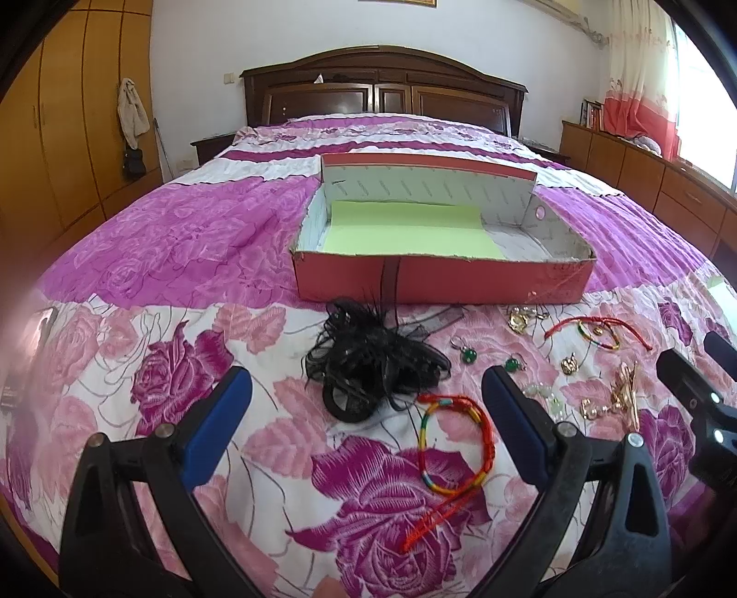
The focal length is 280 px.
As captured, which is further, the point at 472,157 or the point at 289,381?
the point at 472,157

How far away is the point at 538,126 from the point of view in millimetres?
1704

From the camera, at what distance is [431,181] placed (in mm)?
312

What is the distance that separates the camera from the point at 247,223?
0.327 metres

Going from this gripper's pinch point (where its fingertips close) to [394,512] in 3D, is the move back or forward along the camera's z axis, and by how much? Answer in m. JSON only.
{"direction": "back", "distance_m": 0.025}

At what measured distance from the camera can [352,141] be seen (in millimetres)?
915

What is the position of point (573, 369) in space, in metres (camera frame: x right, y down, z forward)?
(0.161, 0.059, 0.169)

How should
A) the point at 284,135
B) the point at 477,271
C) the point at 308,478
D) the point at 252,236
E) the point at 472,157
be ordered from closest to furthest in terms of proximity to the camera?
the point at 308,478 < the point at 477,271 < the point at 252,236 < the point at 472,157 < the point at 284,135

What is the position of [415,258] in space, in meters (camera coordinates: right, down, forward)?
(0.035, -0.024, 0.192)

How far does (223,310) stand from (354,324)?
117 mm

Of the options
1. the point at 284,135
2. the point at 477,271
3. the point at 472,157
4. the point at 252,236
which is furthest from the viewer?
the point at 284,135

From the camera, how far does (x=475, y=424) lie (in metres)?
0.143

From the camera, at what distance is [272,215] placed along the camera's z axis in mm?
344

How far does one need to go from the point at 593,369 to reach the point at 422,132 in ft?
4.100

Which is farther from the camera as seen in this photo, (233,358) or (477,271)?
(477,271)

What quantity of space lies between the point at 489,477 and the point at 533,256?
255mm

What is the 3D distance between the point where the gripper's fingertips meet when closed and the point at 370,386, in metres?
0.018

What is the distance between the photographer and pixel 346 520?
101 mm

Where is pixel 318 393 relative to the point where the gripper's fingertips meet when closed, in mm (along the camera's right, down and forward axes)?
(-27, 25, 30)

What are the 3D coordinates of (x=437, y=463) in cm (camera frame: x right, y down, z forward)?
(3.9, 9.0, 12.7)

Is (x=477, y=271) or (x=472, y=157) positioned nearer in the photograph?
(x=477, y=271)

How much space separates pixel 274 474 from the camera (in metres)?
0.117

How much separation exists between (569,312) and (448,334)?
134 millimetres

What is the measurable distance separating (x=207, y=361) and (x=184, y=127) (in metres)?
2.403

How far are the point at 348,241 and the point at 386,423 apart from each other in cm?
20.9

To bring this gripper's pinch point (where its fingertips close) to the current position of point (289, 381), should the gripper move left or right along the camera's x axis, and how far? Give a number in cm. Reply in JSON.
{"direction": "left", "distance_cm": 4.7}

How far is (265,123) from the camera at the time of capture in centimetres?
158.9
